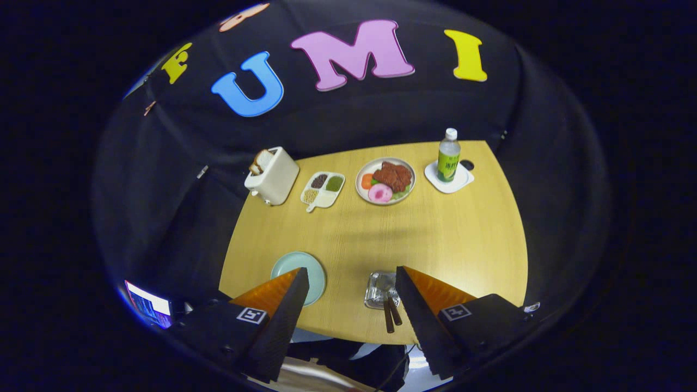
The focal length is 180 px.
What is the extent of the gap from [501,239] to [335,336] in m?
0.549

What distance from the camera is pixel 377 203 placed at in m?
0.537

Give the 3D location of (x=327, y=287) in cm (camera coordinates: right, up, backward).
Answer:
(-7.1, -27.3, -44.8)

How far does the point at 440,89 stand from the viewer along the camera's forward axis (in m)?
0.469

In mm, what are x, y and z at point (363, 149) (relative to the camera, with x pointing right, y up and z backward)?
(48, 279, -773)

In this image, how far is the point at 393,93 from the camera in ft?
1.715

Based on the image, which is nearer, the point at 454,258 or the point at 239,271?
the point at 454,258

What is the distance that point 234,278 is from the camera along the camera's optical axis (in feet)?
1.807

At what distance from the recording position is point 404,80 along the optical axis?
46.3 cm

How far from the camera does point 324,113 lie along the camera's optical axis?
634mm

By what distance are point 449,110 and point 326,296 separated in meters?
0.872

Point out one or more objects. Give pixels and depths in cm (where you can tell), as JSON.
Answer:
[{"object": "shiny wire cutlery holder", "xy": [377, 293]}, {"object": "round pale green plate", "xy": [312, 270], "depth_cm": 48.6}, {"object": "green-labelled plastic bottle", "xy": [448, 155], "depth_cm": 40.7}, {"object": "pale wooden table", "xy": [435, 239], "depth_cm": 43.3}, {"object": "white square coaster", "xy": [450, 187], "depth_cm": 50.0}, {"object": "lit screen", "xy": [148, 307]}]

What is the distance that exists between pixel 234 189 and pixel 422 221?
1206 millimetres

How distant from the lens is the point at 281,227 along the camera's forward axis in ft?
2.083

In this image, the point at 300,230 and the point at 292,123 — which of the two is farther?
the point at 292,123

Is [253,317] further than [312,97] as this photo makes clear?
No

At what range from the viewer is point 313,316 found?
1.326 ft

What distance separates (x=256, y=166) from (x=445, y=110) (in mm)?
801
